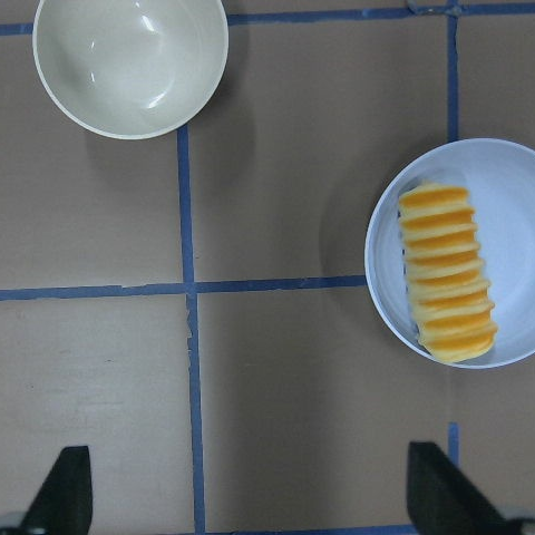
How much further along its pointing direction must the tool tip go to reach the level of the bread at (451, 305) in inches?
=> 10.6
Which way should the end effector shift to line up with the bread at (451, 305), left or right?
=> right
